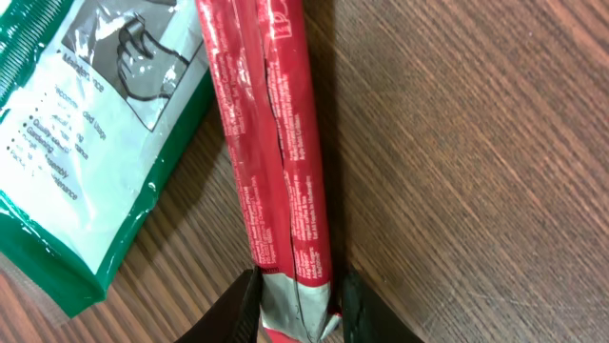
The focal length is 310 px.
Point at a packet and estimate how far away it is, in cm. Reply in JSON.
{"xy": [254, 36], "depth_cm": 7.9}
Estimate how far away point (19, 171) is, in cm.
11.2
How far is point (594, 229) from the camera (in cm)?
8.1
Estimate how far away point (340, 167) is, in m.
0.096
